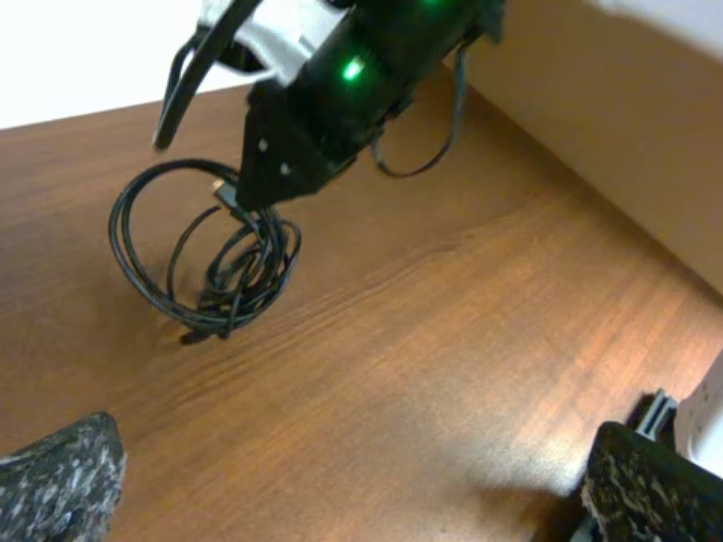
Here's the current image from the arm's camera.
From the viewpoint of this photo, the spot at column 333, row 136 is 29 cm away.
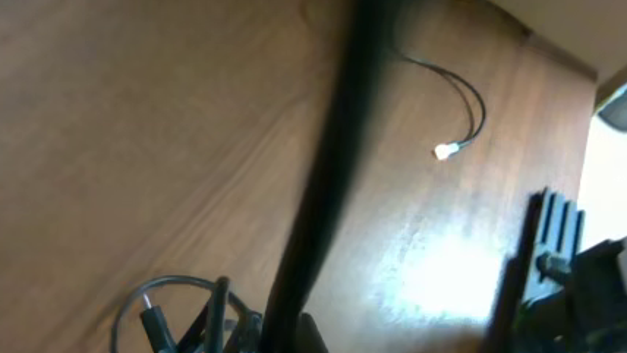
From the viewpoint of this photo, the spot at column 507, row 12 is 85 cm away.
